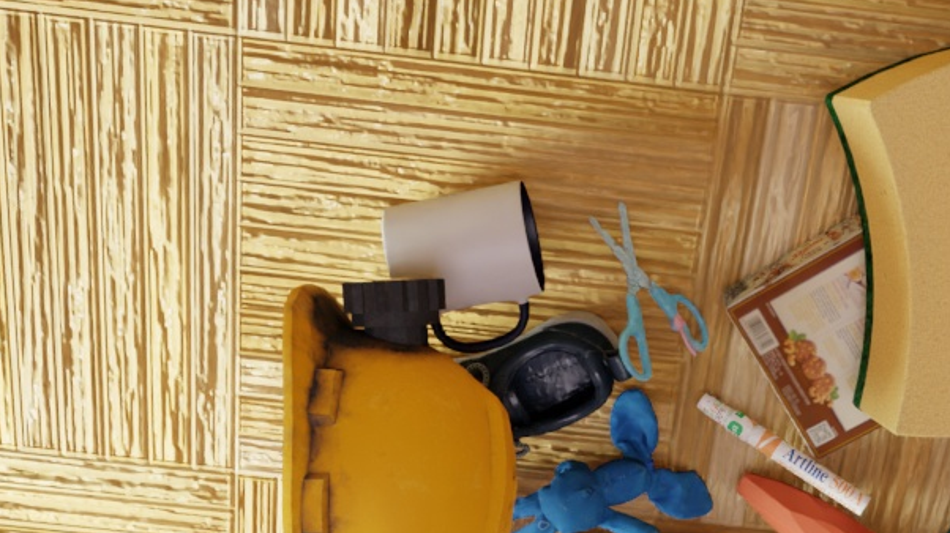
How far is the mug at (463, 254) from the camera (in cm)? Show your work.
Edge pixels: (452, 193), (484, 351)
Actual size ≈ 11.3 cm
Size in pixels = √((484 − 452)² + (351 − 193)²) = 161 px
Focal length ≈ 1450 px
Depth = focal length × actual size / size in pixels = 1450 × 11.3 / 161 = 101.8 cm
